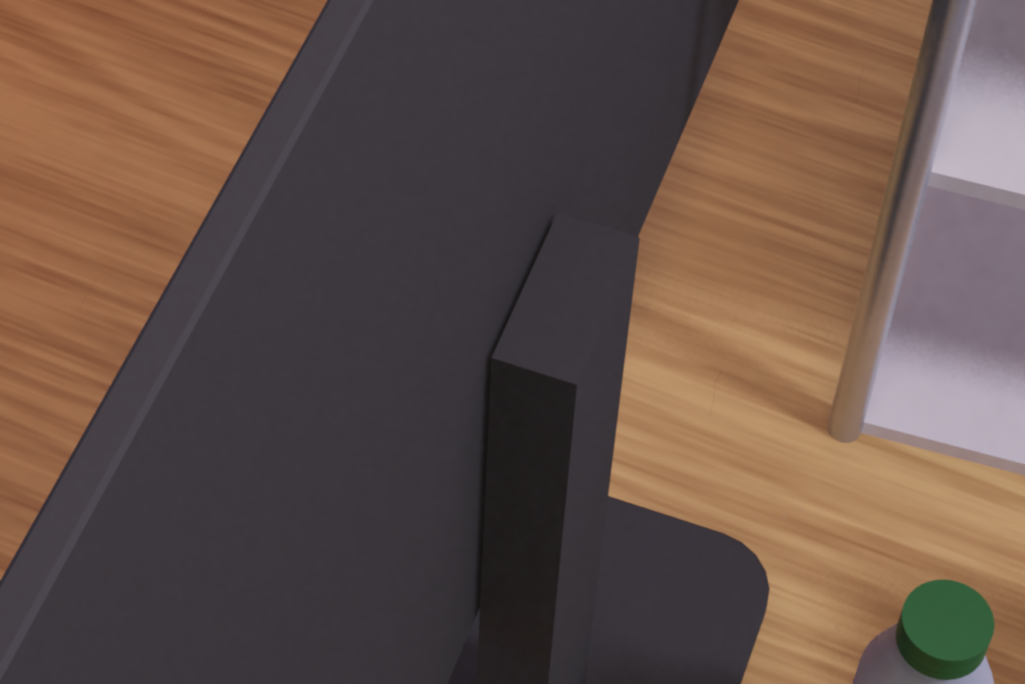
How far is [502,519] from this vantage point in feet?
2.44

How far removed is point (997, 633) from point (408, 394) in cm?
42.8

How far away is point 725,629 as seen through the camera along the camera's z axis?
3.085ft

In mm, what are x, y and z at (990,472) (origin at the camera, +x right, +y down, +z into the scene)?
(193, 53, 998)

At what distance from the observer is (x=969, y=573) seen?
0.97 m

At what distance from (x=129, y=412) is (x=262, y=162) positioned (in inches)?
2.24

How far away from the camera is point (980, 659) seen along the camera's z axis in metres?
0.80

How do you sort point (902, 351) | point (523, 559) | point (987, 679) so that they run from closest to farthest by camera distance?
point (523, 559)
point (987, 679)
point (902, 351)

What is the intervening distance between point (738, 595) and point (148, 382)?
1.862 ft

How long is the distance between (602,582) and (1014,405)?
0.19 metres

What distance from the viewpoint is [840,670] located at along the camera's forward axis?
94.3cm

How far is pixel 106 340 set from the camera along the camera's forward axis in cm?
102.1

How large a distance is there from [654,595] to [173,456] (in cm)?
53.8

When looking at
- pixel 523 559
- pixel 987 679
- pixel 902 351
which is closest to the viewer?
pixel 523 559

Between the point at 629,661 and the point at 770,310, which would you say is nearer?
the point at 629,661

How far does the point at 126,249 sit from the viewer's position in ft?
3.44

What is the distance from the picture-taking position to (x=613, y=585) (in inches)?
37.40

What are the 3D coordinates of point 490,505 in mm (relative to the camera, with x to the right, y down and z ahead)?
(-7, 49, 741)

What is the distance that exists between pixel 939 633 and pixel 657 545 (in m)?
0.19

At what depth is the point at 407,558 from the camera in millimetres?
659

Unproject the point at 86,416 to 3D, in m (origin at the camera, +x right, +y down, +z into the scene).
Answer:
(-0.173, 0.030, 0.999)

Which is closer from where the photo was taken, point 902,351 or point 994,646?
point 994,646
